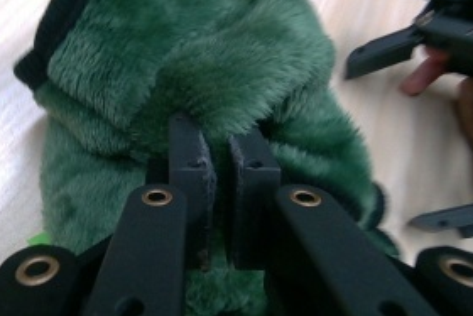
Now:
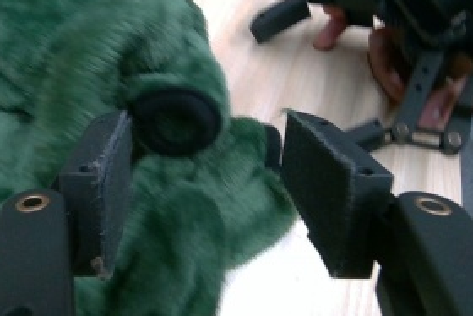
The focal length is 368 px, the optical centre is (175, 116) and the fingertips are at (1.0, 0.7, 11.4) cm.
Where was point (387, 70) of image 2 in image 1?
out of view
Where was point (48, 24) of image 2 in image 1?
[153, 42]
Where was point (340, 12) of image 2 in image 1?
[444, 57]
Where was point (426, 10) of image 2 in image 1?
out of view
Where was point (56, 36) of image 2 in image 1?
[170, 64]
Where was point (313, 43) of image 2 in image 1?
[400, 85]
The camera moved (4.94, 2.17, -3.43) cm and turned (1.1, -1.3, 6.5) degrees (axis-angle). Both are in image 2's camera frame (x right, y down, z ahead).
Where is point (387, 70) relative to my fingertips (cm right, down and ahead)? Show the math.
Same point in image 1: out of view, so can't triangulate
Depth by eye ≈ 26.2 cm
Right of the camera ≈ 15.2 cm
Down from the camera ≈ -3.4 cm
Offset = (right, down, depth) - fingertips = (15.2, -3.4, 26.2) - (1.0, 0.7, 11.4) = (14.2, -4.1, 14.8) cm
Is that point where the fingertips would close? no
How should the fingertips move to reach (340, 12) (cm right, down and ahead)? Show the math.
Same point in image 1: (444, 57)
Lens distortion: small
Without the rotation = (444, 57) rotated by (-1.1, 1.3, -6.5) degrees = (448, 32)
Parallax in x = 448 - 340 = 108 px
Pixels from centre = 448 - 175 = 273 px
Depth = (focal length · move right - pixels from centre · move ahead) / parallax = (368 · 4.94 - 273 · (-3.43)) / 108 = (1817.92 - (-936.39)) / 108 = 2754.31 / 108 = 25.5 cm
Right of the camera = (x - centre x) · depth / focal length = (340 - 175) · 25.5 / 368 = 11.4 cm
Down from the camera = (y - centre y) · depth / focal length = (12 - 116) · 25.5 / 368 = -7.2 cm
Offset = (right, down, depth) - fingertips = (11.4, -7.2, 25.5) - (1.0, 0.7, 11.4) = (10.4, -7.9, 14.1) cm
Is that point where the fingertips would close? no
